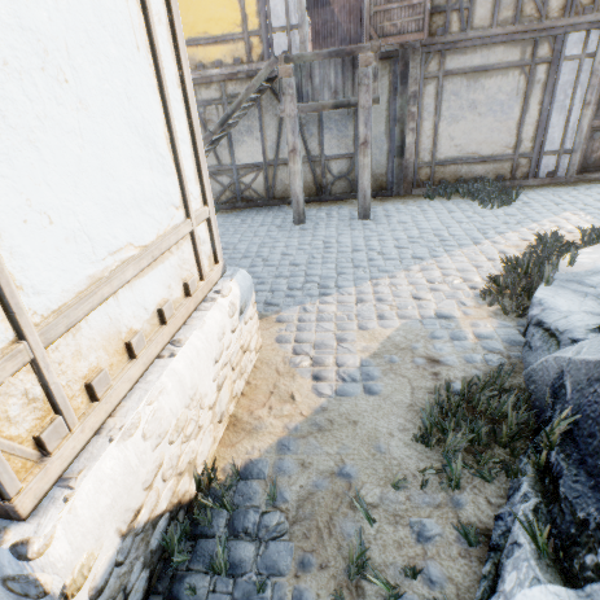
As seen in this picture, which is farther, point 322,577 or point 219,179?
point 219,179

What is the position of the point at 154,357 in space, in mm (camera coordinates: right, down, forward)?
(-1052, 419, 2888)

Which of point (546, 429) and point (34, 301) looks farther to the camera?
point (546, 429)

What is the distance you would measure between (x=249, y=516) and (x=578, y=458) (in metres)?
2.22

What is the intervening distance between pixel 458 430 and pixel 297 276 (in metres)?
3.93

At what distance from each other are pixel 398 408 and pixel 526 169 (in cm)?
879

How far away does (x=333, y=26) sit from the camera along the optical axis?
1396 cm

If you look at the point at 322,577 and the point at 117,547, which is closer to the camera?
the point at 117,547

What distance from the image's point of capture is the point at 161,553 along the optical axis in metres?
2.46

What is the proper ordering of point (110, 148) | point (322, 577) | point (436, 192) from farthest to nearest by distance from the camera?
1. point (436, 192)
2. point (110, 148)
3. point (322, 577)

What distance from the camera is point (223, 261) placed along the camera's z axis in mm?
4271

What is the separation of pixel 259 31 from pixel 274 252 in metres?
5.09

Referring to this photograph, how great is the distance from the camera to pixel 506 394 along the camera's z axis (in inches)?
139

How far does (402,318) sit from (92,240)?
3.81 m

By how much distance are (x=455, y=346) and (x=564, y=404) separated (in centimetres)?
148

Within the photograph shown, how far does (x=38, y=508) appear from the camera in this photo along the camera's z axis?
1.78 metres

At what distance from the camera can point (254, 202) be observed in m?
11.0

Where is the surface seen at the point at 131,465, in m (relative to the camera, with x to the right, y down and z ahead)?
(-0.95, 0.94, 2.18)

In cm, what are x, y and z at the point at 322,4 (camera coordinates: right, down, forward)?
(58, -884, 1375)

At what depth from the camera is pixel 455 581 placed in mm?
2339

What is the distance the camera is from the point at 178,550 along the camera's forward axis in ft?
8.22

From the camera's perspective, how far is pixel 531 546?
7.62ft

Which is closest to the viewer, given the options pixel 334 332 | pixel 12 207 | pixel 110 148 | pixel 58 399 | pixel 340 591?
pixel 12 207
